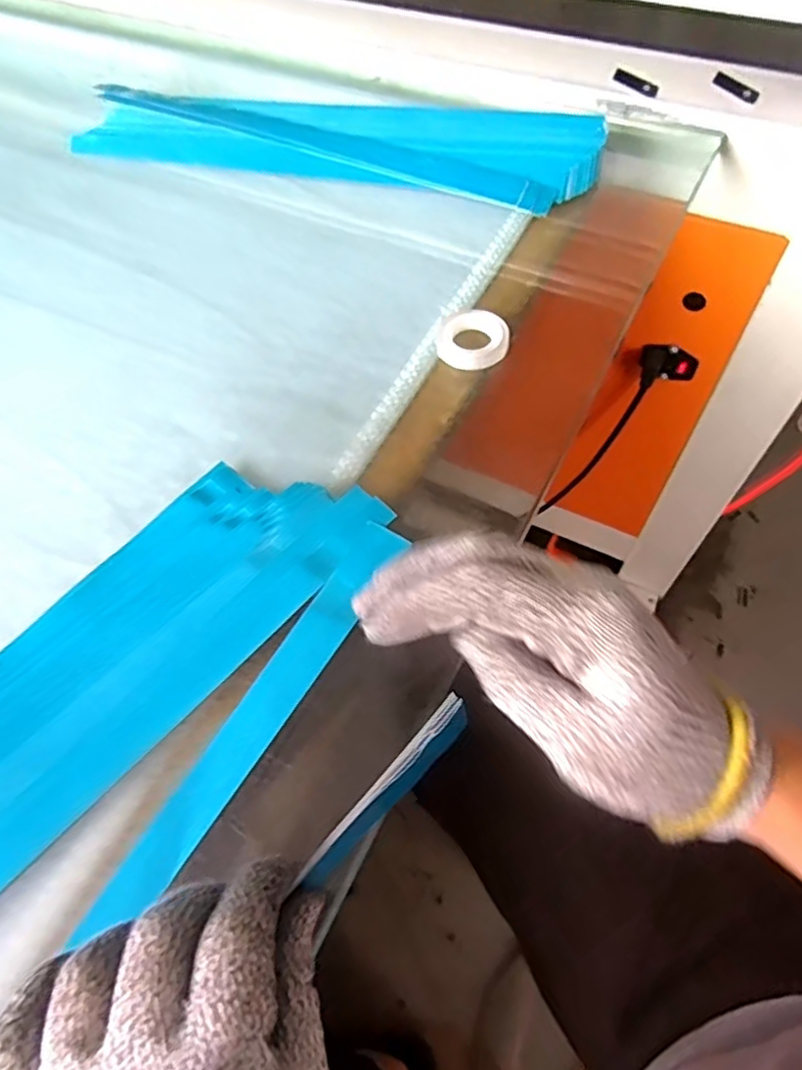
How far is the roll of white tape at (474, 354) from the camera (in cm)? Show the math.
Endpoints: (435, 340), (510, 340)
Actual size ≈ 4.5 cm
Size in pixels = 510 - 435 = 75 px
Focal length ≈ 640 px
Depth = focal length · actual size / size in pixels = 640 · 4.5 / 75 = 38.4 cm
